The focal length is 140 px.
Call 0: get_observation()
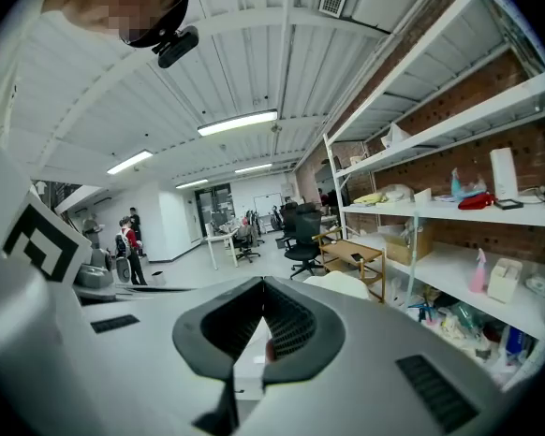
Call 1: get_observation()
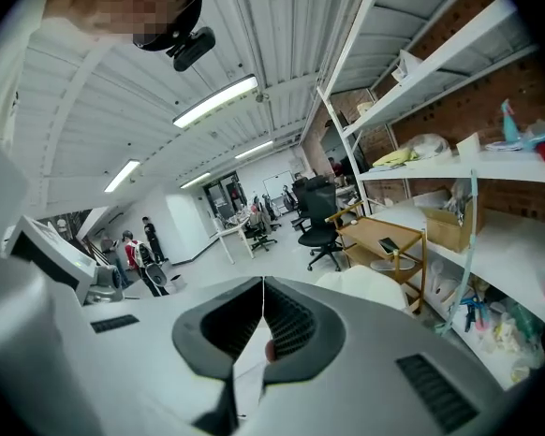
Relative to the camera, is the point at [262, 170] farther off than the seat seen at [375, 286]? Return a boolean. true
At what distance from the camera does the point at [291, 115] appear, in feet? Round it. About 10 ft.
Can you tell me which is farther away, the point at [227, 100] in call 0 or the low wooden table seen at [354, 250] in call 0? The point at [227, 100] in call 0 lies farther out.
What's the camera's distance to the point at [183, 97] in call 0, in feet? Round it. It's about 4 ft away.
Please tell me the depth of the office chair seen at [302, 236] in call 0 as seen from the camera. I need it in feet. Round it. Its depth is about 8 ft.
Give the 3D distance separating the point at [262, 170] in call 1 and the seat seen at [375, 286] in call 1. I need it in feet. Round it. I'd say 15 ft.
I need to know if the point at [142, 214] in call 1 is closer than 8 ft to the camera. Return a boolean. false
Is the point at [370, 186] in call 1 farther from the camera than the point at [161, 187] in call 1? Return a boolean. false
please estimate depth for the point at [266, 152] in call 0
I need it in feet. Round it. Looks like 14 ft.
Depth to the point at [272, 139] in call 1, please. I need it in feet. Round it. I'd estimate 13 ft.
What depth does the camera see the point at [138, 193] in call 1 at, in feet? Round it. 11 ft.
